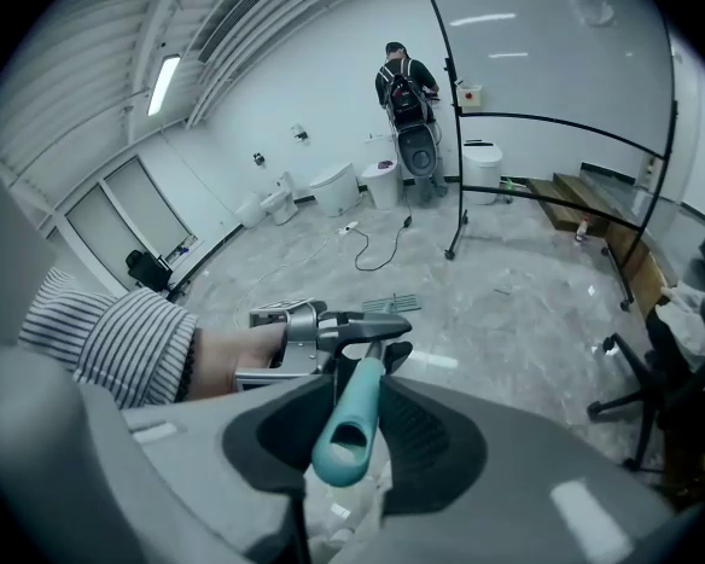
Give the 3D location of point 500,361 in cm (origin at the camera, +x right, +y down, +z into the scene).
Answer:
(66.6, 35.8, 64.3)

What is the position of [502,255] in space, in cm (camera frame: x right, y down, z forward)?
(102.5, -18.7, 102.8)

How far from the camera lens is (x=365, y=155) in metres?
2.243

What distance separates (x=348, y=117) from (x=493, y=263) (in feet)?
8.098

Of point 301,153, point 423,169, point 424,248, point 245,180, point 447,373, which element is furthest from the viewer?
point 245,180

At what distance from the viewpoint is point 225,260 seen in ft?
8.921

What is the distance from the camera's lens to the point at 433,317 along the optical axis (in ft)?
3.019

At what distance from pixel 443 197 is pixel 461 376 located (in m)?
1.832

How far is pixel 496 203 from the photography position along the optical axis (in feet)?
4.740

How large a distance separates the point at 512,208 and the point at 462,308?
132.1cm

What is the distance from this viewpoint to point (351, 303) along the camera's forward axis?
46.61 inches

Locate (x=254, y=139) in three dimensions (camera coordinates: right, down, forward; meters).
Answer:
(-1.792, -2.592, 2.604)

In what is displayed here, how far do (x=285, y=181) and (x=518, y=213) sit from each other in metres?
3.131

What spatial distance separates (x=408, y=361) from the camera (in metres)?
0.808

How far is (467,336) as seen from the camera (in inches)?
30.86

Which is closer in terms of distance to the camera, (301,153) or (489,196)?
(489,196)

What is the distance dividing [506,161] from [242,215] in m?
4.362

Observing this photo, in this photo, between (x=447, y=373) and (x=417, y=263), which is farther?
(x=417, y=263)

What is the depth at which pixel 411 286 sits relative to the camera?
1.119 m

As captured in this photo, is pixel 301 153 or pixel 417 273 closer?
pixel 417 273

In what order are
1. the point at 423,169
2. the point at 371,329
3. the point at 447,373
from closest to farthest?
the point at 371,329 → the point at 447,373 → the point at 423,169

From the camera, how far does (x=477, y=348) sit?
72.8 centimetres

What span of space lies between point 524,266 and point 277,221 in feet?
10.537
